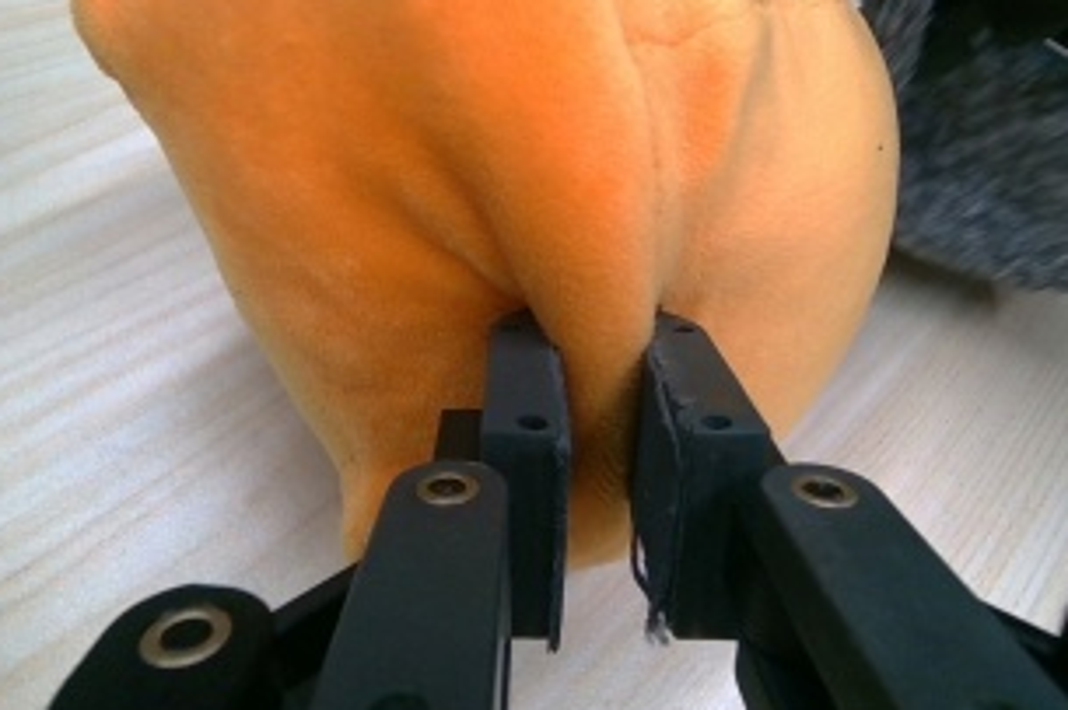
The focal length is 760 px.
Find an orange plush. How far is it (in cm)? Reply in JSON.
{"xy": [484, 141], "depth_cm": 8.5}
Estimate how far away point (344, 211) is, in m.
0.10
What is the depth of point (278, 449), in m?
0.15
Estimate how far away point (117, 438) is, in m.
0.15
